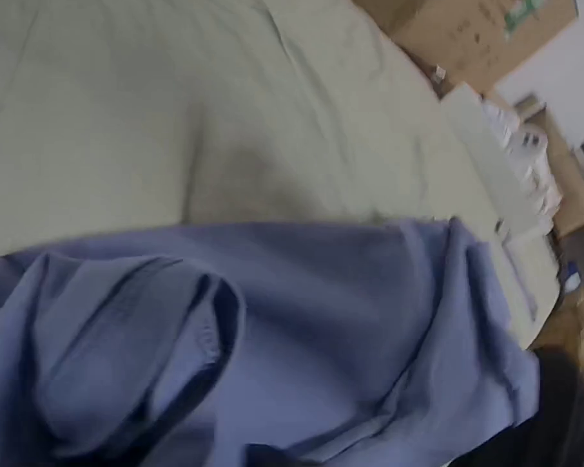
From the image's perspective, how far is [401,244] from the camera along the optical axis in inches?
9.60

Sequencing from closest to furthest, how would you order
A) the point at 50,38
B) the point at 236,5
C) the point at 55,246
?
the point at 55,246 → the point at 50,38 → the point at 236,5

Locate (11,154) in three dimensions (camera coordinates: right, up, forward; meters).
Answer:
(-0.118, 0.041, 0.126)

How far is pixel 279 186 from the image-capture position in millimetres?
225

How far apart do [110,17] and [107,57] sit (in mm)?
54

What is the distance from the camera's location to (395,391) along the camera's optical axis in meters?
0.205

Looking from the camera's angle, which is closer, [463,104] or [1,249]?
[1,249]

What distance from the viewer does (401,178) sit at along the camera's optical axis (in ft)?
1.157

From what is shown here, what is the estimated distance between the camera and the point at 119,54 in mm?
199

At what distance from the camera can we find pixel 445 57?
2.702 feet

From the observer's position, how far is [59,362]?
89mm

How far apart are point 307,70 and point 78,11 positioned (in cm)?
20.8

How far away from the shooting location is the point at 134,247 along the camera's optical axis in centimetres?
14.0

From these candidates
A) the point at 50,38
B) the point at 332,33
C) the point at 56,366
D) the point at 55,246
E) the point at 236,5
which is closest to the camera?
the point at 56,366

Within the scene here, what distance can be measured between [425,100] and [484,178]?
0.166m

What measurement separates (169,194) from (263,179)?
0.066 m

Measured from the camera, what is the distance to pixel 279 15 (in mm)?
387

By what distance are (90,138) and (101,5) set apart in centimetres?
14.4

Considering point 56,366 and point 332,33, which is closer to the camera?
point 56,366

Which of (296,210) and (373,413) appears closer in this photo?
(373,413)

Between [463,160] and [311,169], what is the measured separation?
1.391 ft

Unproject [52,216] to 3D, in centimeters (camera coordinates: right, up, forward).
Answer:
(-9.5, 1.0, 12.7)

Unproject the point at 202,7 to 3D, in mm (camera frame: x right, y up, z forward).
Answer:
(-64, 210, 294)
